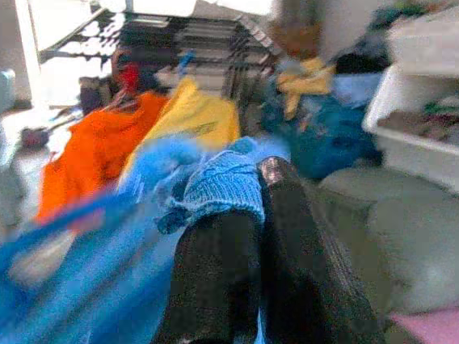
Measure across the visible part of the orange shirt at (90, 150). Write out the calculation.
Actual span ≈ 12.1 cm
Opposite edges: (71, 138), (121, 171)
Span in the image = √((121 − 71)² + (171 − 138)²) = 60 px
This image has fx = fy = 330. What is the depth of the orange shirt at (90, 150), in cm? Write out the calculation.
Depth = focal length × actual span / span in the image = 330 × 12.1 / 60 = 66.5 cm
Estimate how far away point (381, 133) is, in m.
0.881
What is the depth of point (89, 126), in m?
0.620
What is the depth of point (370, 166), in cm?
93.9
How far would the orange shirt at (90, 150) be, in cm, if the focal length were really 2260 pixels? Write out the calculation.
Depth = focal length × actual span / span in the image = 2260 × 12.1 / 60 = 455.8 cm
